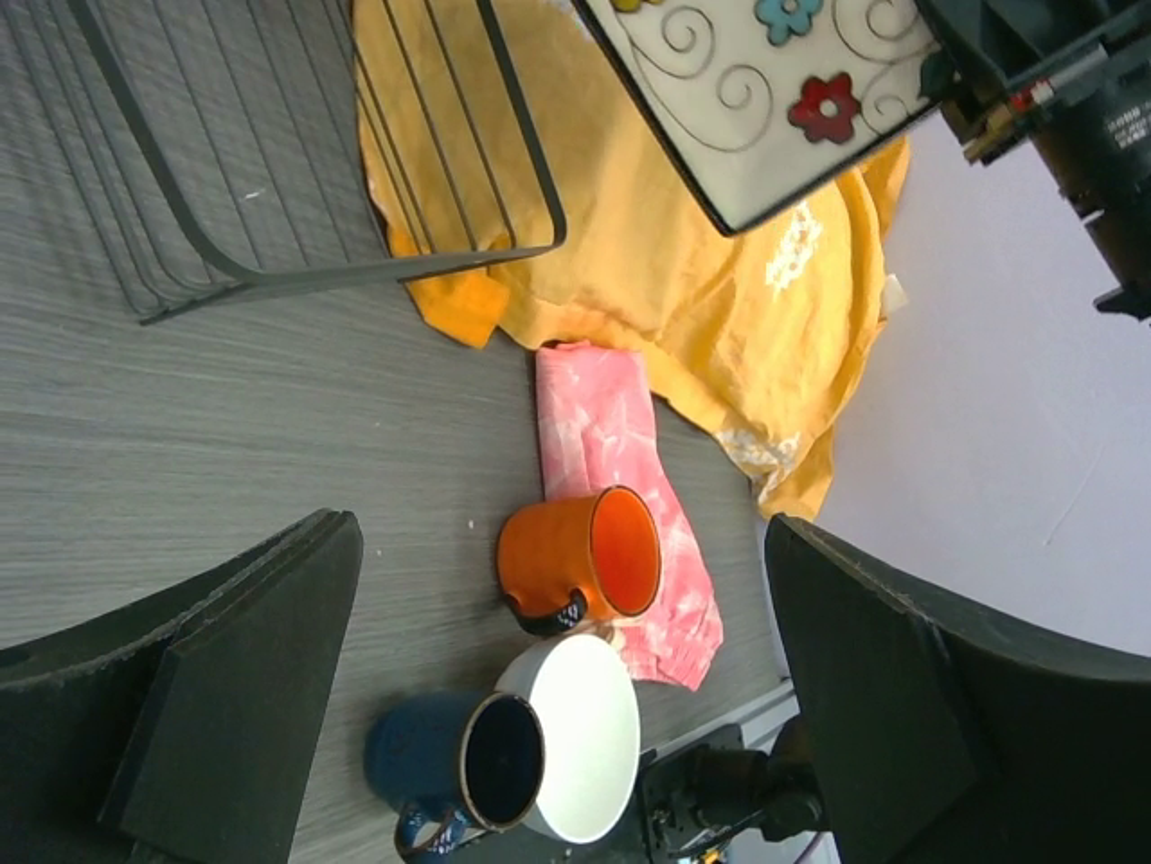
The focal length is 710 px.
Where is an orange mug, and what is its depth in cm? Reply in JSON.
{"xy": [578, 558], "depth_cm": 44.5}
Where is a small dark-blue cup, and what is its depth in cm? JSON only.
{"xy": [454, 760], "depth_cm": 33.0}
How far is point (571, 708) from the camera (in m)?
0.441
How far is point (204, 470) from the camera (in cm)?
33.8
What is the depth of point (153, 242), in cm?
34.0
